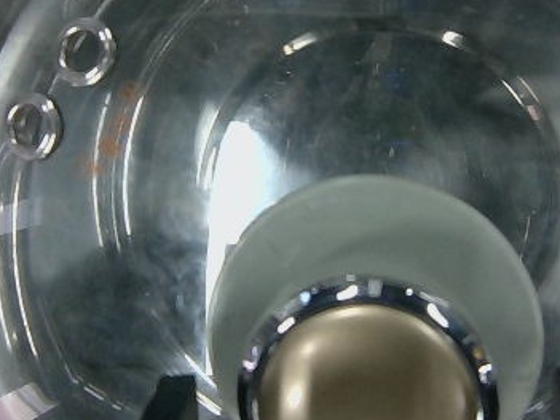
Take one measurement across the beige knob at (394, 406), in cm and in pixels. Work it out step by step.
Actual size ≈ 3.7 cm
Opposite edges: (257, 406), (479, 406)
Apparent size = 479 - 257 = 222 px
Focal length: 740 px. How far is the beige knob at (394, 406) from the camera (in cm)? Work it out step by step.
Distance = focal length · actual size / apparent size = 740 · 3.7 / 222 = 12.3 cm
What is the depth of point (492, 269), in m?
0.14
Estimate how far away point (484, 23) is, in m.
0.25
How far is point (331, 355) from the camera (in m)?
0.12
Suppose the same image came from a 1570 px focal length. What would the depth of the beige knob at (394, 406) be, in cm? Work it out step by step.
Distance = focal length · actual size / apparent size = 1570 · 3.7 / 222 = 26.2 cm
